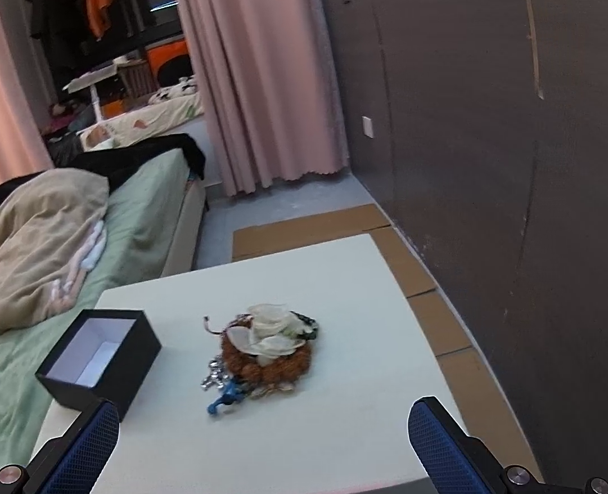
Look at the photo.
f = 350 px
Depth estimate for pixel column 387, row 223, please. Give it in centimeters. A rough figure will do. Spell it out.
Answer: One hundred forty-six centimetres
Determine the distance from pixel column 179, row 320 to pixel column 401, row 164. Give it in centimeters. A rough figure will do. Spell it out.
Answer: One hundred three centimetres
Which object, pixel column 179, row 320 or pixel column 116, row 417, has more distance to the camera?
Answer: Pixel column 179, row 320
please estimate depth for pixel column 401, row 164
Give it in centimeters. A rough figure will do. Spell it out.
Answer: One hundred twenty-one centimetres
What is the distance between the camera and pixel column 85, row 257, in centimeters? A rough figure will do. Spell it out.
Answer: Sixty-three centimetres
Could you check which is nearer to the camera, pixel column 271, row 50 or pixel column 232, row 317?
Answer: Pixel column 232, row 317
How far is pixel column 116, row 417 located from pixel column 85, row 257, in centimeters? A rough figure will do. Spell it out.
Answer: Sixty-seven centimetres
